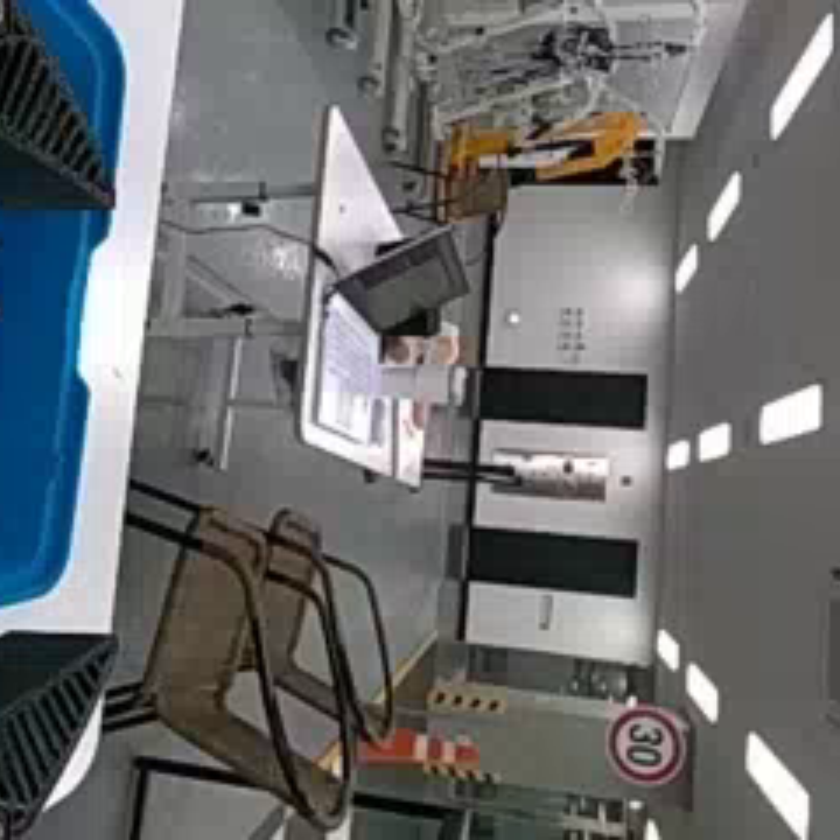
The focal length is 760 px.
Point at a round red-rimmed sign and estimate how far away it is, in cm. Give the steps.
Location: (645, 733)
Opposite edges: (610, 747), (687, 747)
Apparent size = 687 - 610 = 77 px
Real size ~ 45.3 cm
Depth = focal length * real size / apparent size = 760 * 45.3 / 77 = 447.1 cm
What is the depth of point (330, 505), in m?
4.08
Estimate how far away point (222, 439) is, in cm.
245.4
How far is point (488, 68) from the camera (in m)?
5.21
